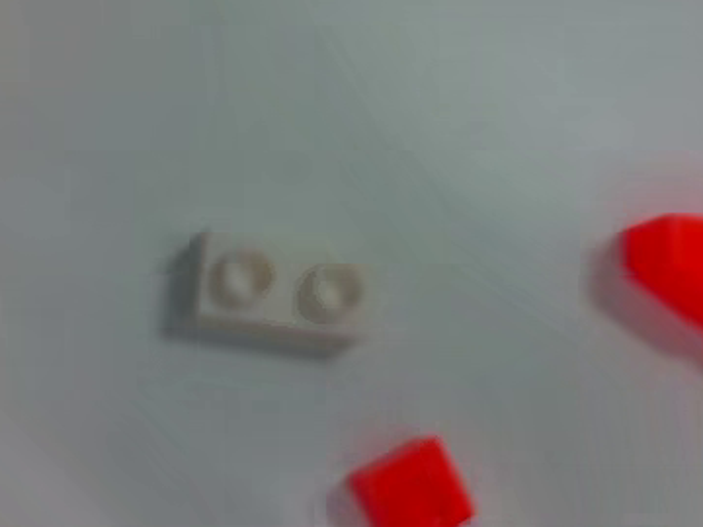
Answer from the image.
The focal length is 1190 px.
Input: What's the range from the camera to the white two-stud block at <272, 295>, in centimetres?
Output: I'd estimate 20.0 cm.
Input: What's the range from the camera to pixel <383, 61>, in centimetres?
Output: I'd estimate 22.6 cm.
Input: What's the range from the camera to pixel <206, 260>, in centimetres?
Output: I'd estimate 19.9 cm.
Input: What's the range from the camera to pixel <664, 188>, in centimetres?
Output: I'd estimate 24.1 cm.
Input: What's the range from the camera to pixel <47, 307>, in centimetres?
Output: I'd estimate 19.7 cm.
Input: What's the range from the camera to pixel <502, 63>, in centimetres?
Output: I'd estimate 23.4 cm.
